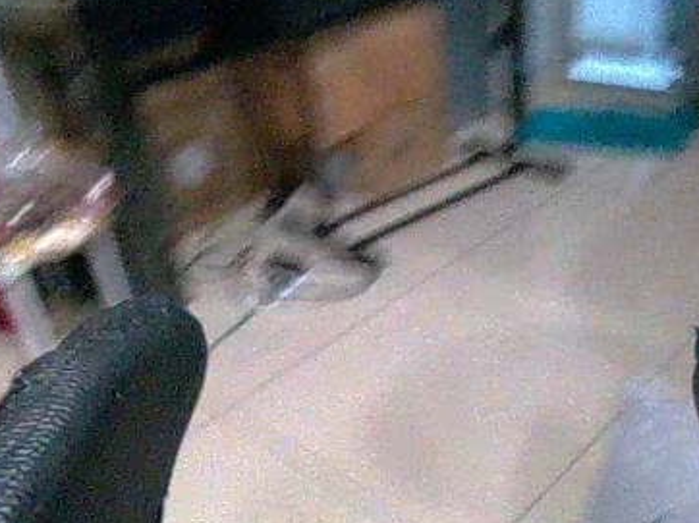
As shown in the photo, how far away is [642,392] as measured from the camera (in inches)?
31.28

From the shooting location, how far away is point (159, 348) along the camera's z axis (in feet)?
0.270

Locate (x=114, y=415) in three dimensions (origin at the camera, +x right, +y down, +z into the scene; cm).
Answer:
(-2.2, 1.4, 7.4)

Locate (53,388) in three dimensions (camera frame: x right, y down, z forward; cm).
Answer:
(-2.7, 1.2, 7.3)

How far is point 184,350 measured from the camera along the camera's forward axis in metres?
0.089

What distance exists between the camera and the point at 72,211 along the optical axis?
1553 millimetres

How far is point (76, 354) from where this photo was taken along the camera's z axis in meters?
0.077

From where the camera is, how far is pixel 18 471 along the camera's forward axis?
0.064m

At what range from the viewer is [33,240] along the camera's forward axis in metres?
1.518

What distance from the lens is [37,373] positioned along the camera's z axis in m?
0.075

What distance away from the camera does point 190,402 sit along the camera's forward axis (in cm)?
9.7
